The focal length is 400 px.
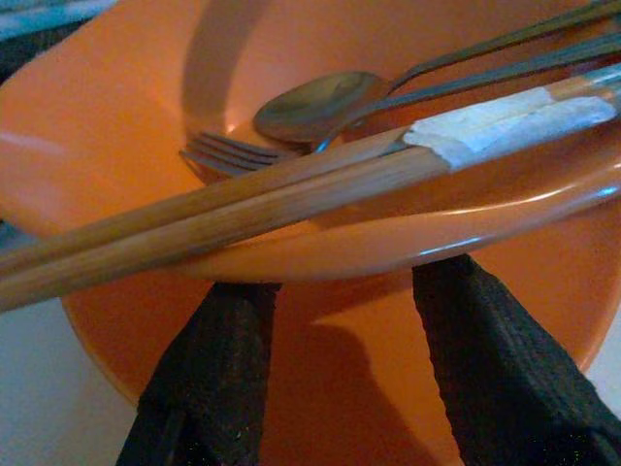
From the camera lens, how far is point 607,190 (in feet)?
0.205

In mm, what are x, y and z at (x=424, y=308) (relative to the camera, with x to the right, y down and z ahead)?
(24, 16, 82)

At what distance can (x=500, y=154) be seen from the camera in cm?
6.4

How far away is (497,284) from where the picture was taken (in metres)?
0.071

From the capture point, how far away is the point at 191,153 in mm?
164

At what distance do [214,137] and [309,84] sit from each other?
46 mm

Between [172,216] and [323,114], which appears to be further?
[323,114]

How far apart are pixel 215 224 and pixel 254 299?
0.054 feet

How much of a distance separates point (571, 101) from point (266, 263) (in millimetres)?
57

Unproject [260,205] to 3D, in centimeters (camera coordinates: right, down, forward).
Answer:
(-0.8, -0.5, 6.3)

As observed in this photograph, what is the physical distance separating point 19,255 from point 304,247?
0.050 metres

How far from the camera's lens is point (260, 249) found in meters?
0.067

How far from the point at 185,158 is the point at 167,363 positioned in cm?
11.4

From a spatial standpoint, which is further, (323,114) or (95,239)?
(323,114)

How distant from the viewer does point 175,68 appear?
0.548 feet

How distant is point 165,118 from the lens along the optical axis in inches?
6.47

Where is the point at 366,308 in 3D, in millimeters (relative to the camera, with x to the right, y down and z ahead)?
(16, 22, 114)

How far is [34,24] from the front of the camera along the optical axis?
248 mm

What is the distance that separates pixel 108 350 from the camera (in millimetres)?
92
